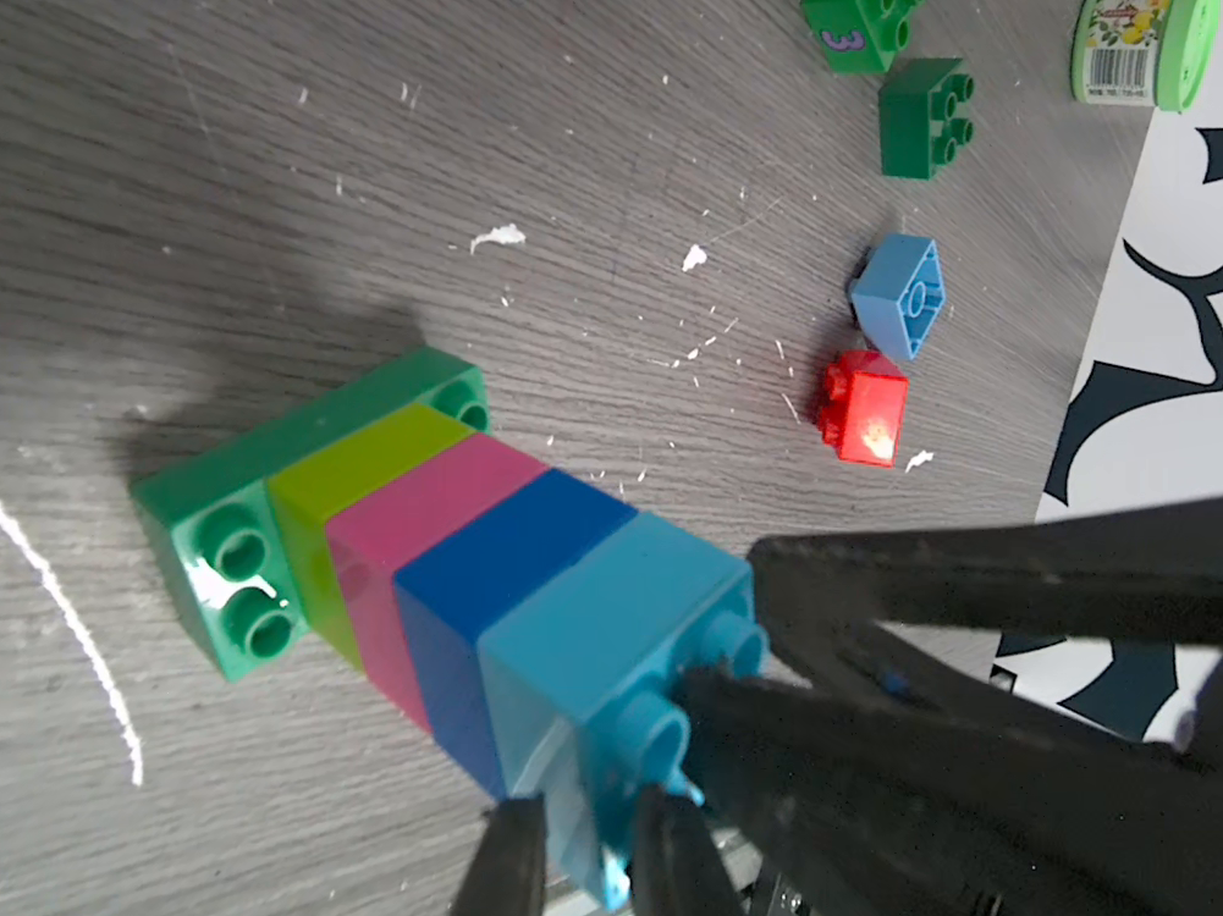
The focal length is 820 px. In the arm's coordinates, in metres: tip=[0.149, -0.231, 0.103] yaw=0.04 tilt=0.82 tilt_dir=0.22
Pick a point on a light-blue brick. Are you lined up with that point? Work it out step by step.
Light-blue brick: pixel (604, 644)
Going straight down, the gripper lands at: (515, 793)
Error right in the image: about 0.009 m
Error up in the image: about 0.019 m
Image right, in the arm's axes = (cos(yaw), sin(yaw)) = (cos(0.04), sin(0.04)) = (0.999, 0.040)
Image up, in the arm's axes = (-sin(yaw), cos(yaw)) = (-0.040, 0.999)
Move = error right * image right + error up * image up = 0.009 * (0.999, 0.040) + 0.019 * (-0.040, 0.999) = (0.008, 0.019) m
New position = tip + move = (0.149, -0.231) + (0.008, 0.019) = (0.157, -0.212) m
Length of the move = sqrt(0.008^2 + 0.019^2) = 0.021 m
Lined up (within 0.02 m)? 0.021 >= 0.02, so no
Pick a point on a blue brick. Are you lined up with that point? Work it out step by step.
Blue brick: pixel (902, 301)
Going straight down, the gripper lands at: (515, 793)
Error right in the image: about 0.246 m
Error up in the image: about 0.004 m
Image right, in the arm's axes = (cos(yaw), sin(yaw)) = (cos(0.04), sin(0.04)) = (0.999, 0.040)
Image up, in the arm's axes = (-sin(yaw), cos(yaw)) = (-0.040, 0.999)
Move = error right * image right + error up * image up = 0.246 * (0.999, 0.040) + 0.004 * (-0.040, 0.999) = (0.246, 0.014) m
New position = tip + move = (0.149, -0.231) + (0.246, 0.014) = (0.395, -0.217) m
Length of the move = sqrt(0.246^2 + 0.014^2) = 0.246 m
Lined up (within 0.02 m)? 0.246 >= 0.02, so no
